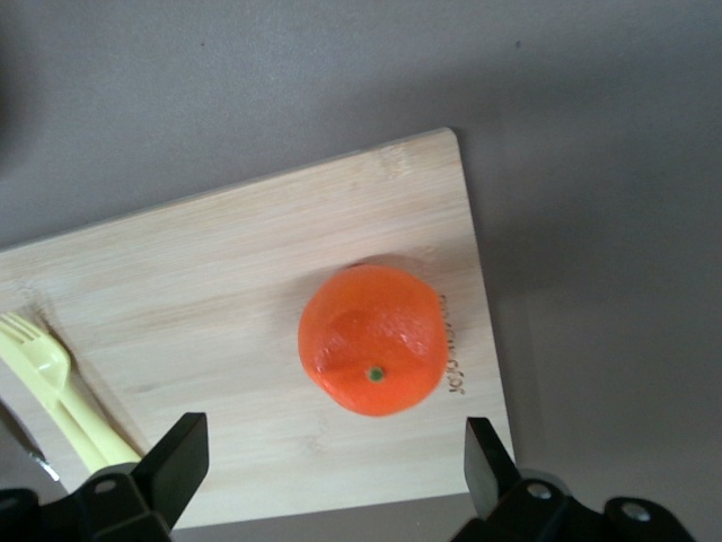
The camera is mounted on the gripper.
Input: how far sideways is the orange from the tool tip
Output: 0.014 m to the right
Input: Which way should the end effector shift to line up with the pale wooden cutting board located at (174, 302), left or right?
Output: left
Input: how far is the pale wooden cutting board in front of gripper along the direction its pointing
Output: 0.095 m
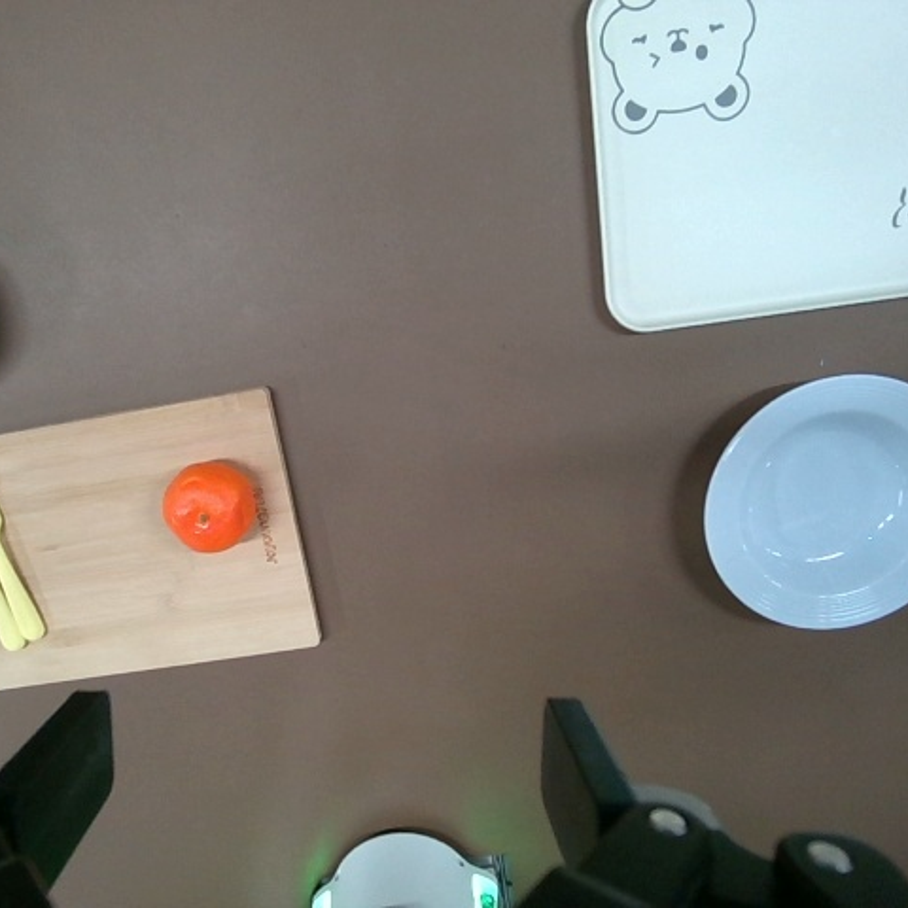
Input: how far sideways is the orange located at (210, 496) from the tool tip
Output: 0.120 m to the left
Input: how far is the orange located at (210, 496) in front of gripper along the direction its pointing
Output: 0.416 m
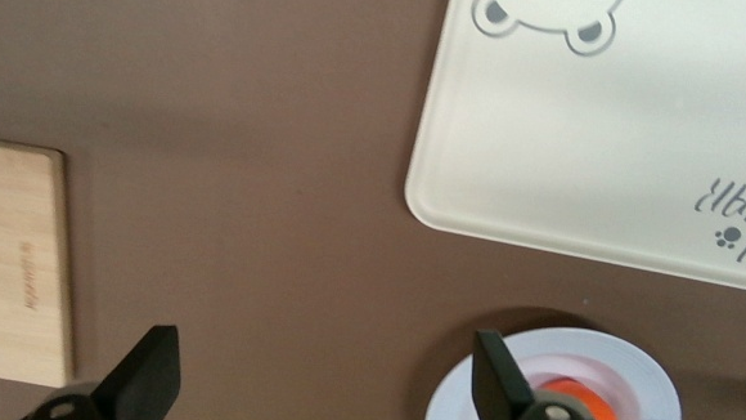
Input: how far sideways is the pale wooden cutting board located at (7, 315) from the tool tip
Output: 0.313 m to the left
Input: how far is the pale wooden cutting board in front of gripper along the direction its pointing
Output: 0.282 m
